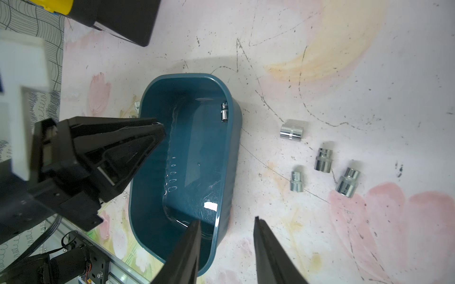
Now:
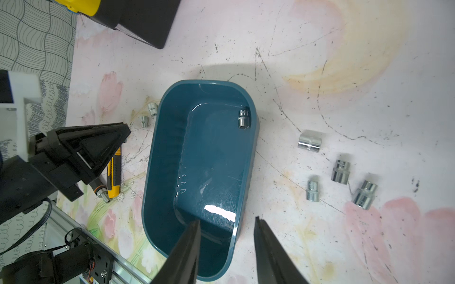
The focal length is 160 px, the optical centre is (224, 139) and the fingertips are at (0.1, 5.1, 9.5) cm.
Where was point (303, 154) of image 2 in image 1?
[287, 144]
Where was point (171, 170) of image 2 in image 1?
[158, 168]
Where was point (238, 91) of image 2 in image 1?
[216, 83]
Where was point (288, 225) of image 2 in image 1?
[274, 218]
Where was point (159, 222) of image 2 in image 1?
[149, 221]
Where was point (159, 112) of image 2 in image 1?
[141, 109]
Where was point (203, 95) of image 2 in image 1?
[187, 90]
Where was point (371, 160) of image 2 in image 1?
[354, 147]
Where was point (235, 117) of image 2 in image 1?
[218, 110]
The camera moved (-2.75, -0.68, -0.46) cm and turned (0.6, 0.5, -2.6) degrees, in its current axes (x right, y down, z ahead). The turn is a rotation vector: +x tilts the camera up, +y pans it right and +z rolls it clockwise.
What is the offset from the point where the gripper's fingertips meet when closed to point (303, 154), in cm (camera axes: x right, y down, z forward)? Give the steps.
Same point in image 1: (287, 144)
Lens distortion: small
Without the rotation = (287, 144) rotated by (-0.6, -0.5, 2.6) degrees = (285, 148)
Disparity in x = 285 − 303 = -18 px
Pixels from centre = 285 − 224 = 61 px
Depth = (focal length × move right − pixels from centre × move ahead) ÷ disparity = (160 × (-2.75) − 61 × (-0.46)) ÷ (-18) = (-440 − (-28.06)) ÷ (-18) = -411.94 ÷ (-18) = 22.9 cm
Right of the camera = (x − centre x) × depth ÷ focal length = (303 − 224) × 22.9 ÷ 160 = 11.3 cm
Down from the camera = (y − centre y) × depth ÷ focal length = (154 − 139) × 22.9 ÷ 160 = 2.1 cm
From the fingertips = (right, down, depth) − fingertips = (11.3, 2.1, 22.9) − (0.1, 5.1, 9.5) = (11.2, -3.0, 13.4) cm
Between the fingers? no
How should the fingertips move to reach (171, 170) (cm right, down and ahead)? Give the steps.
Same point in image 1: (158, 168)
Lens distortion: small
Without the rotation = (158, 168) rotated by (-0.6, -0.5, 2.6) degrees = (155, 167)
Disparity in x = 155 − 171 = -16 px
Pixels from centre = 155 − 224 = -69 px
Depth = (focal length × move right − pixels from centre × move ahead) ÷ disparity = (160 × (-2.75) − (-69) × (-0.46)) ÷ (-16) = (-440 − 31.74) ÷ (-16) = -471.74 ÷ (-16) = 29.5 cm
Right of the camera ≈ -9.9 cm
Down from the camera ≈ 5.4 cm
From the fingertips = (right, down, depth) − fingertips = (-9.9, 5.4, 29.5) − (0.1, 5.1, 9.5) = (-10.0, 0.3, 20.0) cm
Between the fingers? no
